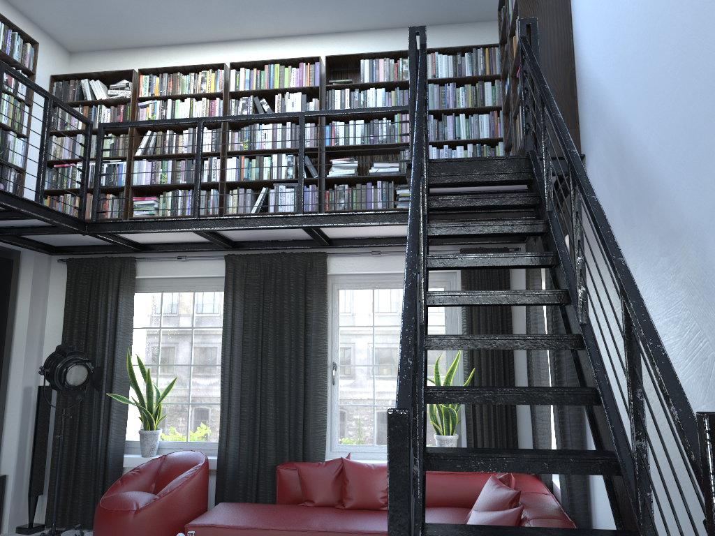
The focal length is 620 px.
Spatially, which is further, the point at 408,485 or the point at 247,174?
the point at 247,174

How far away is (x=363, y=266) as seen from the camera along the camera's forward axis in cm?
548

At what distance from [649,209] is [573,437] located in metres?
1.68

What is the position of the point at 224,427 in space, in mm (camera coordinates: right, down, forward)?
(-1141, 1581, 5305)

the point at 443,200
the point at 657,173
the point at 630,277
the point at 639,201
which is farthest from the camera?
the point at 443,200

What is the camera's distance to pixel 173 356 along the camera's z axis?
5.73 meters

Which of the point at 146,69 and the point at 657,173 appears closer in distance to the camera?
the point at 657,173

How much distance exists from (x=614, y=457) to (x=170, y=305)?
15.7 feet

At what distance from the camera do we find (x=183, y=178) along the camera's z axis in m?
5.61

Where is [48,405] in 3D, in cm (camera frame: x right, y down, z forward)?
(-274, 144, 548)

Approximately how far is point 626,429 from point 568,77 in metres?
1.91

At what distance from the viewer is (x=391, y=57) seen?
561 cm

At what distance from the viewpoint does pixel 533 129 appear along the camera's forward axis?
11.3 feet

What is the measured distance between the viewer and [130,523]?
438 cm

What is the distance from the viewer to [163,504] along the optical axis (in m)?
4.45

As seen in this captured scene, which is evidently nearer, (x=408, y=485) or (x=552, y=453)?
(x=408, y=485)

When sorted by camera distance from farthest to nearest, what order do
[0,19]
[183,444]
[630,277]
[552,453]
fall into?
[183,444] > [0,19] > [552,453] > [630,277]

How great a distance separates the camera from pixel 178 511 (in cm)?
450

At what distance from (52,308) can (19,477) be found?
4.91ft

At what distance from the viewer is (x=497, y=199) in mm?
3001

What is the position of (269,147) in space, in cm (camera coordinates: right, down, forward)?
(-79, -85, 553)

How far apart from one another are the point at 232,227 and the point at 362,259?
4.24ft

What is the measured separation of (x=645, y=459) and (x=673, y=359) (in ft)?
2.23
